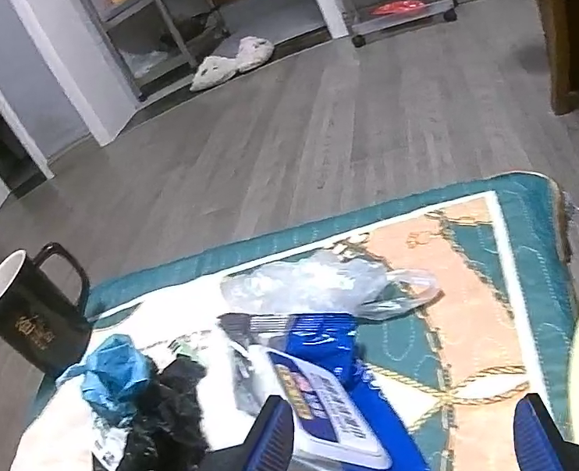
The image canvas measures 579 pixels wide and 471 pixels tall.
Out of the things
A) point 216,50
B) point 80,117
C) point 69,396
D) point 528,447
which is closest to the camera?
point 528,447

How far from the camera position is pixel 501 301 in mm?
272

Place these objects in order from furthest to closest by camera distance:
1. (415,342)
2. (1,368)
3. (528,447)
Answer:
(1,368) → (415,342) → (528,447)

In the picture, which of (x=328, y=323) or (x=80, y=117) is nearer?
(x=328, y=323)

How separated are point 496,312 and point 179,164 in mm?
1220

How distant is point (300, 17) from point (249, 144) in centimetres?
118.9

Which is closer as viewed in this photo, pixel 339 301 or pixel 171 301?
pixel 339 301

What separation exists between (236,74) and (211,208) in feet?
3.00

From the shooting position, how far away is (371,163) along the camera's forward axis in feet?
2.96

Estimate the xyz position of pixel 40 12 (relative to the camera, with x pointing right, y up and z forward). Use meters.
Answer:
(-1.119, 0.960, 1.710)

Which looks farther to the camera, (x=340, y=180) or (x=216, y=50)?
(x=216, y=50)

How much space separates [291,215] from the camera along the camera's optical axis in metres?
0.90

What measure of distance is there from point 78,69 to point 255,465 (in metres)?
2.20

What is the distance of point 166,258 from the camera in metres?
1.00

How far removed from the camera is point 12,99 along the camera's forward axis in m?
1.95

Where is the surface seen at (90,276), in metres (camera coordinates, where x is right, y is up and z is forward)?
(-0.511, -0.088, 1.148)

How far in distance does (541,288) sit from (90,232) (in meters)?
1.34

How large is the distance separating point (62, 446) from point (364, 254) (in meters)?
0.32

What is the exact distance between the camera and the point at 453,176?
30.22 inches

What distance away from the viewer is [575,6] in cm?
65.5

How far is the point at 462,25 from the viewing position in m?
1.27

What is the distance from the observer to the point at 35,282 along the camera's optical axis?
16.78 inches

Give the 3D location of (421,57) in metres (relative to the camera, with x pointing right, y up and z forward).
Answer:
(0.332, 0.487, 1.200)
